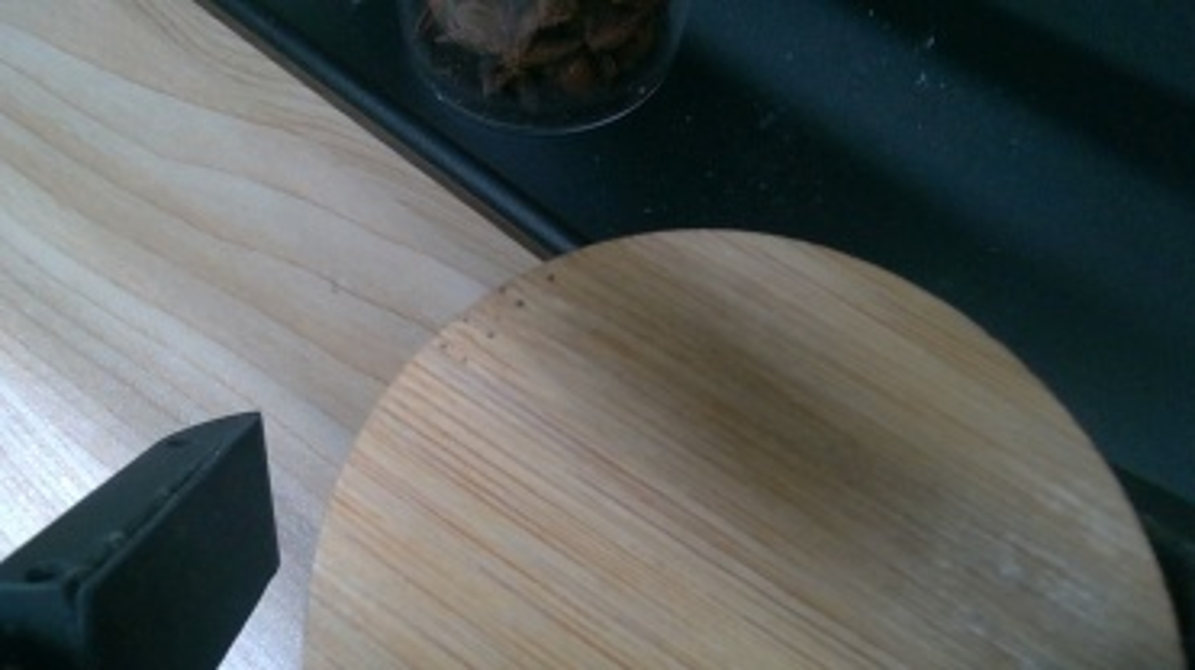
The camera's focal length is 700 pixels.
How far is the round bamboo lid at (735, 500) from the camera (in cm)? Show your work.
Real size ≈ 6.5 cm
Opposite edges: (333, 500), (1128, 500)
Apparent size = 1128 - 333 = 795 px
Depth = focal length × real size / apparent size = 700 × 6.5 / 795 = 5.7 cm
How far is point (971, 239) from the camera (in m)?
0.148
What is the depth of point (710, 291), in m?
0.063
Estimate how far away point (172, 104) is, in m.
0.175
